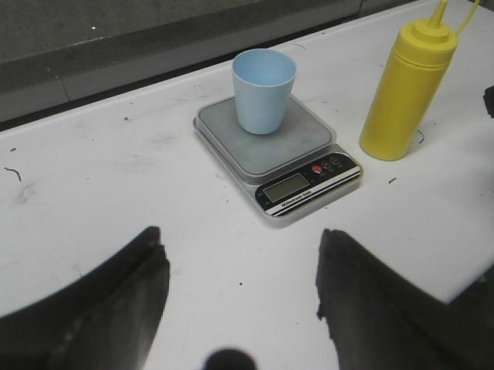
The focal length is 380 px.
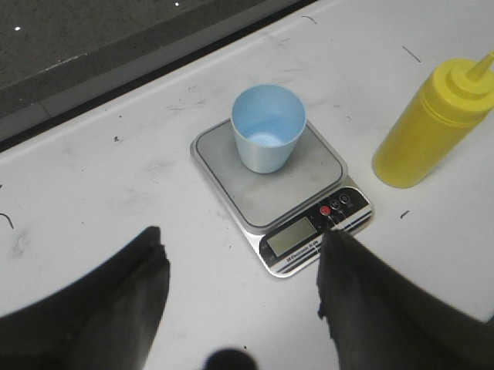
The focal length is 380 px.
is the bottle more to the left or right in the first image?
right
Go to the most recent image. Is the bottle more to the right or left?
right
